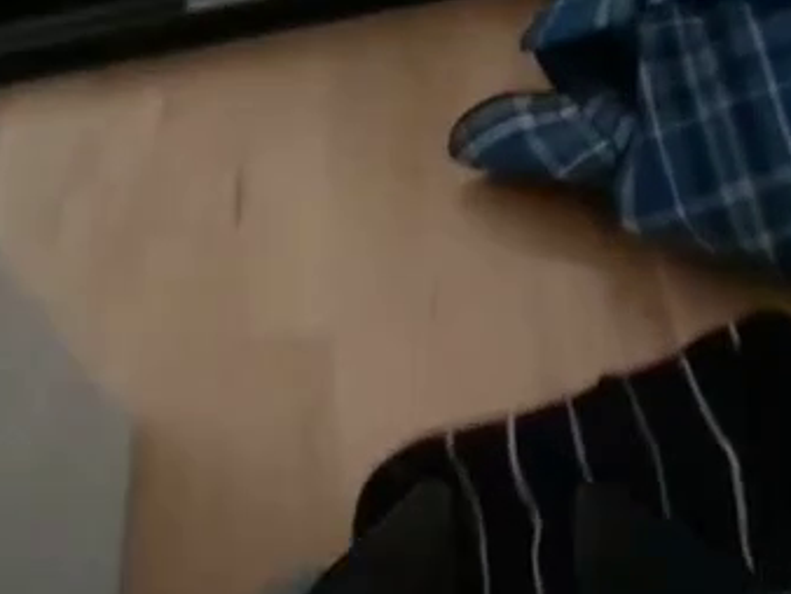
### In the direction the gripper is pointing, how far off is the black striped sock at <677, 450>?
12.3 centimetres.

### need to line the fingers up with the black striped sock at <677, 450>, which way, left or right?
Right.

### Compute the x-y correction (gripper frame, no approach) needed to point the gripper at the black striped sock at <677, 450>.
6.2 centimetres right, 4.6 centimetres down.

